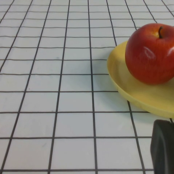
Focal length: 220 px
Input: So how far away from us is the yellow plate at x=145, y=95 in this picture?
A) 23.5 inches
B) 11.8 inches
C) 16.7 inches
Output: B
Input: In this photo, does the spot at pixel x=127, y=165 lie less than 5 inches from the point the shot was taken from?
A) Yes
B) No
Output: B
Input: Between the apple at x=156, y=52 and the yellow plate at x=145, y=95, how far is it?
A) 0.8 inches
B) 4.5 inches
C) 1.4 inches
D) 2.5 inches
Output: D
